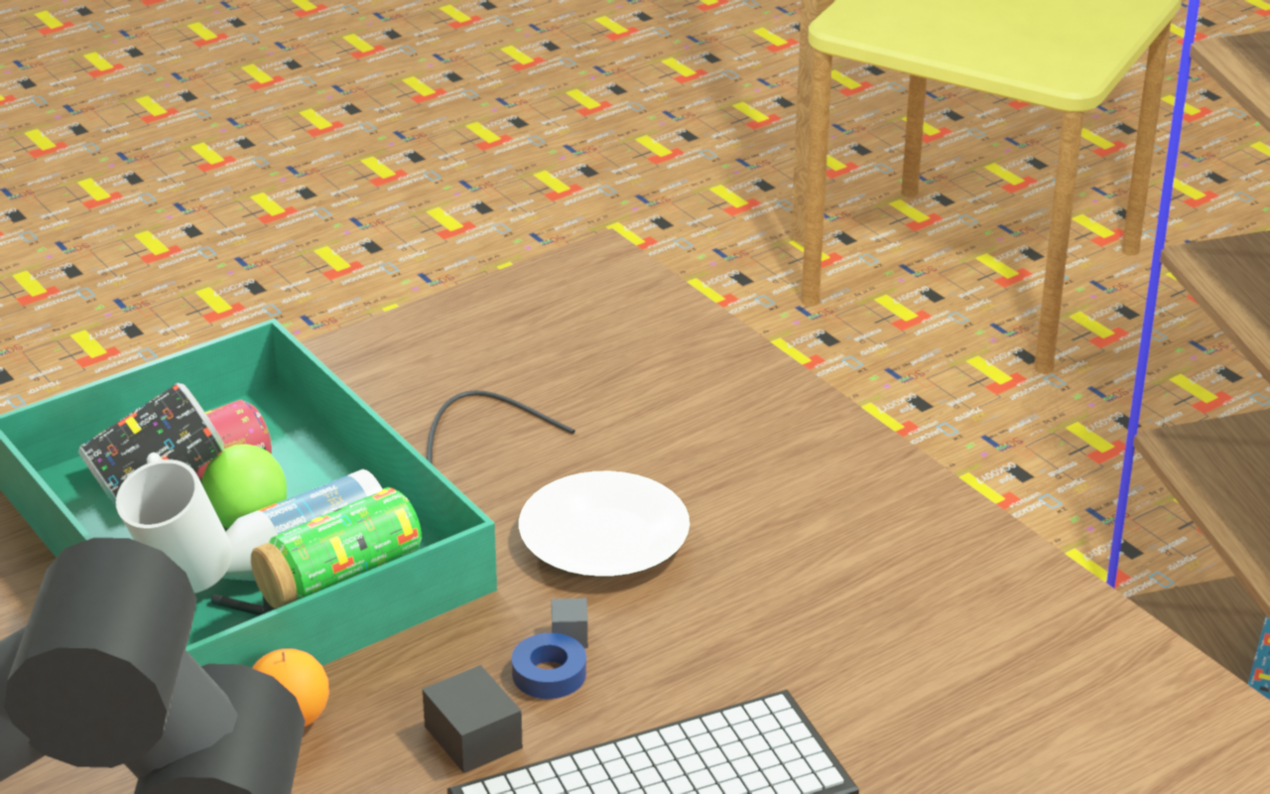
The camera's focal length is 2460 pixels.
Question: What's the distance to the block @ (472, 719) from the camera position?
Answer: 6.5 feet.

Question: Tell me which of the mug @ (176, 519) and the point at (25, 400) is more distant from the lens.
Answer: The point at (25, 400).

Question: Less than 20 feet between the lens and the point at (1228, 115)? Yes or no?
Answer: Yes.

Question: Let me know the depth of the point at (261, 759).
Answer: 5.6 feet.

